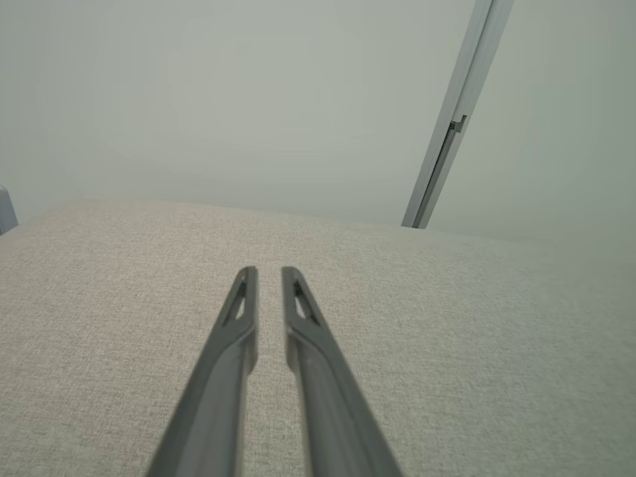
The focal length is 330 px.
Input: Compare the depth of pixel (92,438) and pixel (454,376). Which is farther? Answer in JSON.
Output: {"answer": "pixel (454,376)"}
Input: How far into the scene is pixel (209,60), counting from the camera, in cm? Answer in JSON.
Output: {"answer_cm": 56.8}
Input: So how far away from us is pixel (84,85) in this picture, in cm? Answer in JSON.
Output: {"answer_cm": 55.0}
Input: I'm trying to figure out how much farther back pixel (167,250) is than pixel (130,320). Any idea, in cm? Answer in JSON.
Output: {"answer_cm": 9.2}
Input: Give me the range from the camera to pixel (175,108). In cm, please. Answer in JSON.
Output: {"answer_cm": 60.0}
